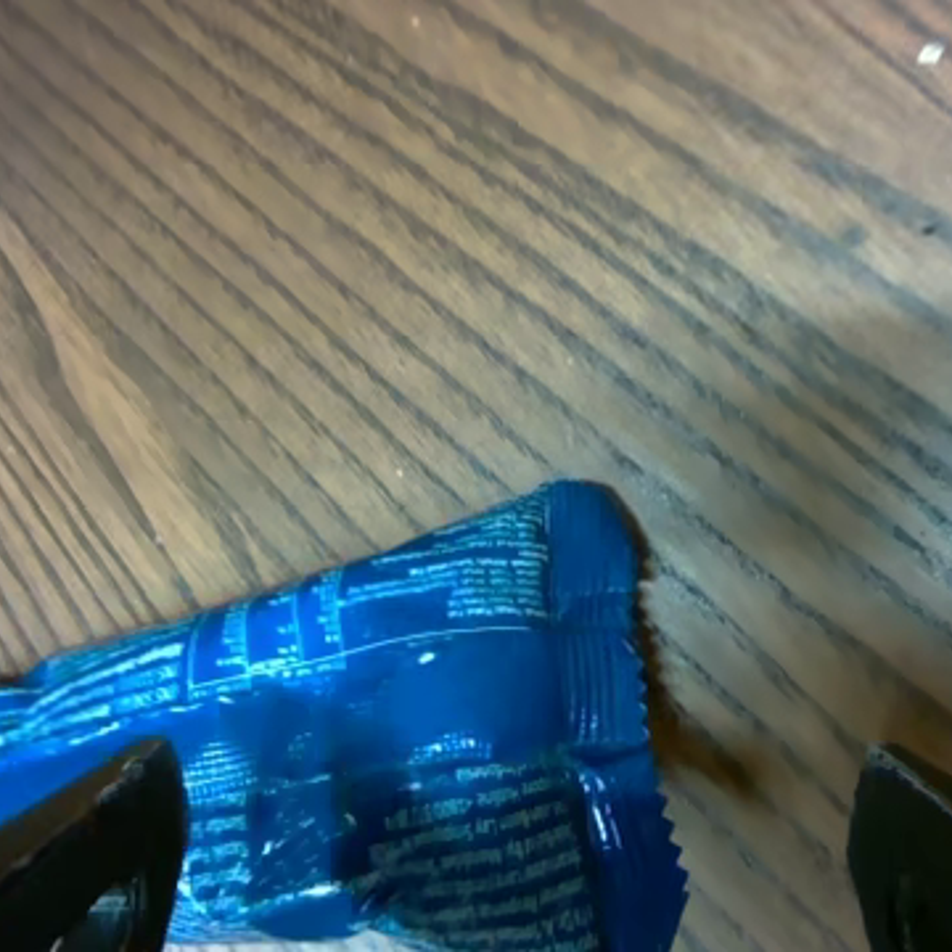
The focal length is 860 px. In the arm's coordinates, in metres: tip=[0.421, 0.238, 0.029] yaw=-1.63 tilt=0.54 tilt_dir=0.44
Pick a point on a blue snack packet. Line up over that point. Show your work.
Blue snack packet: at (395, 704)
Going straight down, the gripper lands at: (526, 770)
Offset right in the picture: about -0.017 m
Offset up in the picture: about 0.006 m
Picture right, in the arm's axes = (cos(yaw), sin(yaw)) = (cos(-1.63), sin(-1.63)) = (-0.059, -0.998)
Picture up, in the arm's axes = (-sin(yaw), cos(yaw)) = (0.998, -0.059)
Move = offset right * picture right + offset up * picture up = -0.017 * (-0.059, -0.998) + 0.006 * (0.998, -0.059) = (0.007, 0.017) m
Goal = tip + move = (0.421, 0.238) + (0.007, 0.017) = (0.428, 0.255) m
Distance to move = sqrt(0.007^2 + 0.017^2) = 0.018 m
Lined up before moving (within 0.02 m)? 0.018 < 0.02, so yes
